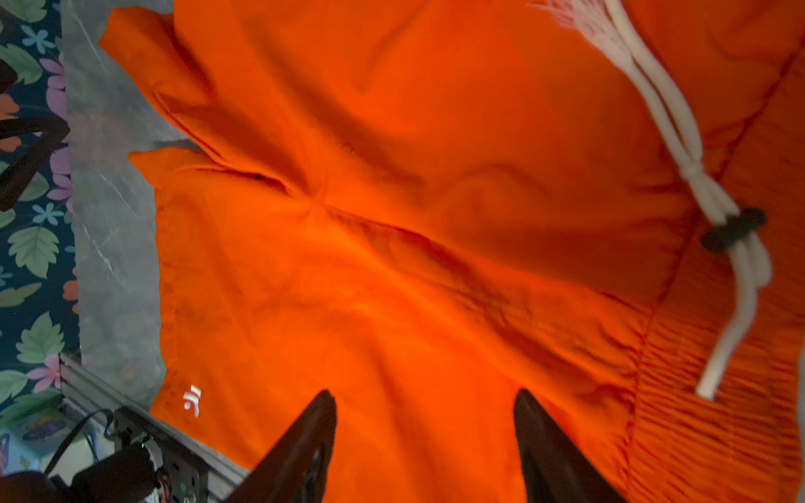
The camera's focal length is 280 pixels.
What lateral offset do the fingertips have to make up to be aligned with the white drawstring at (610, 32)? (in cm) Right by 9.2 cm.
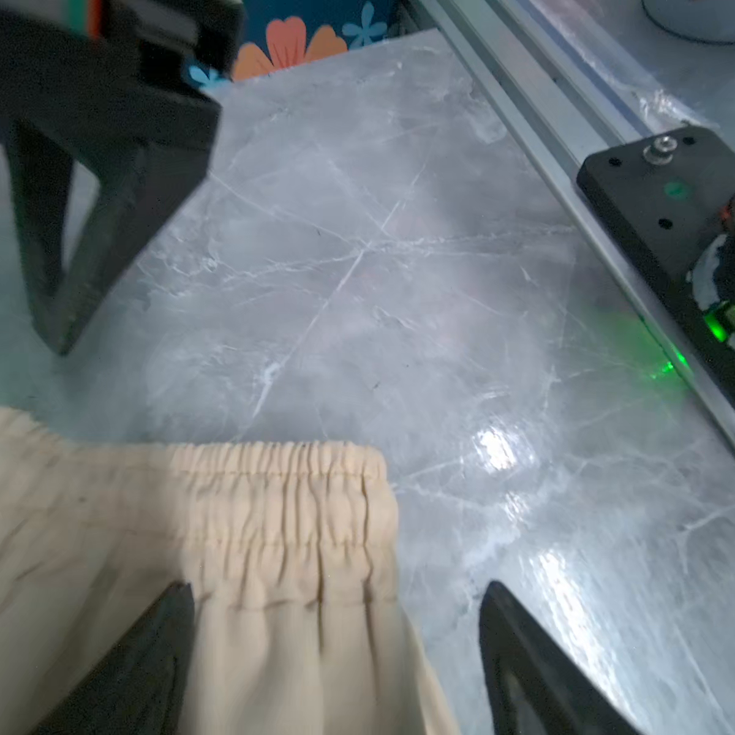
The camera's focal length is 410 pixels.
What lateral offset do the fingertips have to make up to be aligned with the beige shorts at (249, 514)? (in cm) Left by 2.5 cm.
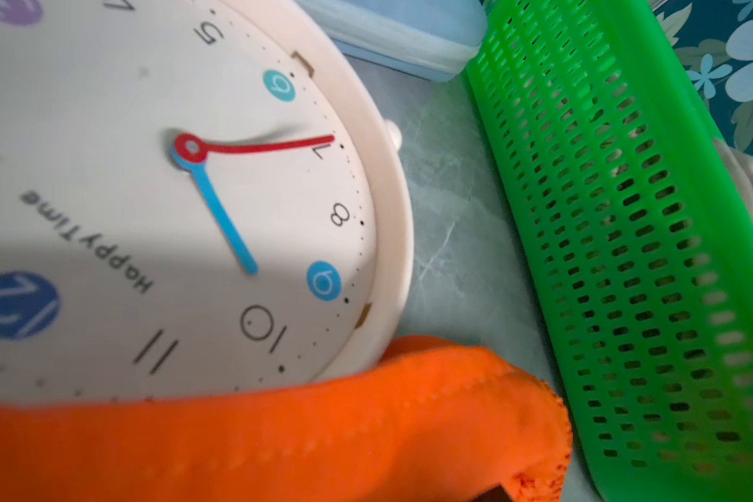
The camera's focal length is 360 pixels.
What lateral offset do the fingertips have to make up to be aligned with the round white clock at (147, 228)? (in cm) Left by 5.0 cm.
